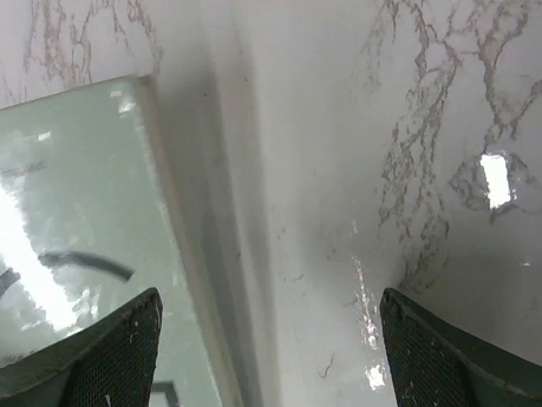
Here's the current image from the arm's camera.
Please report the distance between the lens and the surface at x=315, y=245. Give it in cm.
17
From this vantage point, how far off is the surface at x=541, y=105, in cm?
11
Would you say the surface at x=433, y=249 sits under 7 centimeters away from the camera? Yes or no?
No
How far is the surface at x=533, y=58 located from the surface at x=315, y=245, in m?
0.09
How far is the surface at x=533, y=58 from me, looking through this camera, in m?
0.11
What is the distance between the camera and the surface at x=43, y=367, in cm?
8
